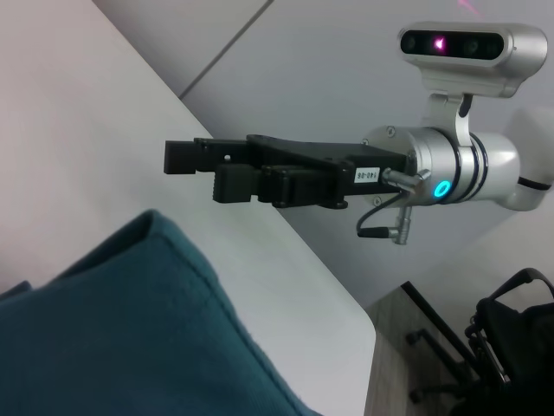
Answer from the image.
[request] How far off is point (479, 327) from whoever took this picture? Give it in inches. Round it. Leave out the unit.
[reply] 83
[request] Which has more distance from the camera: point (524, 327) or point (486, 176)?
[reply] point (524, 327)
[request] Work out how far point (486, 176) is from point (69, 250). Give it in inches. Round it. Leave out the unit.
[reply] 12
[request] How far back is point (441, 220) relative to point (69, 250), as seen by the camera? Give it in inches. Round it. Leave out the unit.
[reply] 11
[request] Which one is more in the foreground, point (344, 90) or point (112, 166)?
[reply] point (112, 166)
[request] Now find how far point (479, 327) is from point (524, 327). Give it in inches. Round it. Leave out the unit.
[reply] 10
